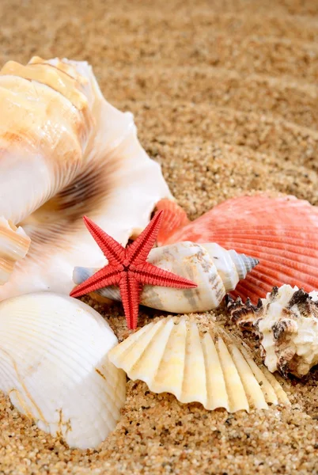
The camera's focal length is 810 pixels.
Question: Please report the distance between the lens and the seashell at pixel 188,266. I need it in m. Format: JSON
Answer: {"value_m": 0.233}

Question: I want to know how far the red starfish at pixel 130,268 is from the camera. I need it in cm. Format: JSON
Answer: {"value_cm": 23.1}

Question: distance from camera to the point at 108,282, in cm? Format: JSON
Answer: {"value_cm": 23.2}

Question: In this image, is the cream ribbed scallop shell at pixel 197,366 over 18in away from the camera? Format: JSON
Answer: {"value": false}

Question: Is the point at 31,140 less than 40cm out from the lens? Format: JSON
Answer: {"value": true}

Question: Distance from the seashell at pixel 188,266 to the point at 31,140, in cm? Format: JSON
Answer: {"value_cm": 6.0}

